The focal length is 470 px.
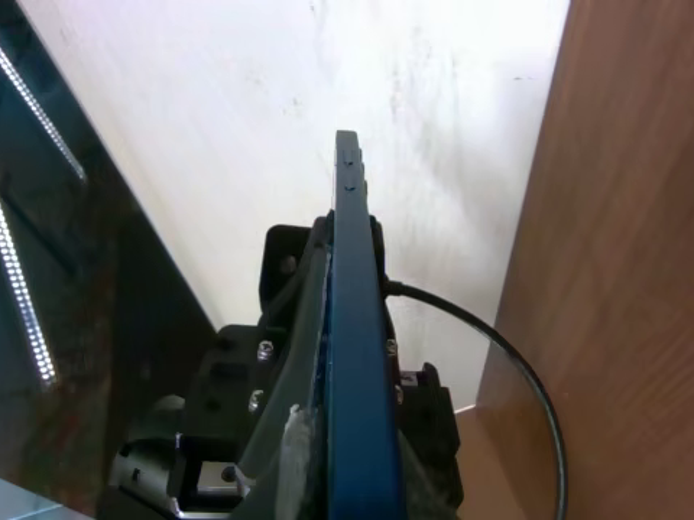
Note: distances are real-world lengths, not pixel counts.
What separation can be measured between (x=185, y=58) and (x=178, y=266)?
21.6 cm

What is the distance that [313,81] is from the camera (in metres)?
0.367

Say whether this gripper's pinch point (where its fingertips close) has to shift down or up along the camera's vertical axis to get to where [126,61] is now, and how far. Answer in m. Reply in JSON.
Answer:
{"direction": "up", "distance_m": 0.171}

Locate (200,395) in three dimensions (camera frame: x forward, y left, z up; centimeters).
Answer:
(18.0, 5.6, -5.2)

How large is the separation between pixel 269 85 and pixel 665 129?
0.926ft

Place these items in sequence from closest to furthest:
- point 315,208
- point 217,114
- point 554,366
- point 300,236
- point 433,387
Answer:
1. point 433,387
2. point 300,236
3. point 217,114
4. point 315,208
5. point 554,366

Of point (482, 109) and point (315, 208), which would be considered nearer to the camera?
point (482, 109)

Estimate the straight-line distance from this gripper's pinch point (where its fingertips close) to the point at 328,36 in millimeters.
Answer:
319

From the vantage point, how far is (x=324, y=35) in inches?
13.48

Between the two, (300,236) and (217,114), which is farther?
(217,114)

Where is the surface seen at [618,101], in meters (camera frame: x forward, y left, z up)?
(0.345, -0.203, 0.119)

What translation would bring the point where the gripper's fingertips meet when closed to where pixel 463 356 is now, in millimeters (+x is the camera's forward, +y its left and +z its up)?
(685, -193, -126)

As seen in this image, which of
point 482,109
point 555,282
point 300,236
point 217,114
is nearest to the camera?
point 300,236

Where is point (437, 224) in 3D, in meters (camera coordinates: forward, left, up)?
(0.526, -0.102, 0.040)

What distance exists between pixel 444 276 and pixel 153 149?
377mm

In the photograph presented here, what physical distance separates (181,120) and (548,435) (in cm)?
58.9

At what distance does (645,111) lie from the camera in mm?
321

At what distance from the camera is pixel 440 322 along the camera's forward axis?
2.249ft

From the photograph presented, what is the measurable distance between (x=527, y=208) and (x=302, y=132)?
0.277 m

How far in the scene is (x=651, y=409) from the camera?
1.311ft

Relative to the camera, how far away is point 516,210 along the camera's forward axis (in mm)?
542

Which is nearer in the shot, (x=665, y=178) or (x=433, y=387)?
(x=433, y=387)

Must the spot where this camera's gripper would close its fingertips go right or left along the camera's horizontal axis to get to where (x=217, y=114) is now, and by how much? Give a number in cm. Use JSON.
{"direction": "left", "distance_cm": 10.3}

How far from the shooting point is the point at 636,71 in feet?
1.051

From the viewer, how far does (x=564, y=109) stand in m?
0.410

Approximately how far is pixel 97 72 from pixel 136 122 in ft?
0.140

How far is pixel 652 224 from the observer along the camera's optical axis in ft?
1.123
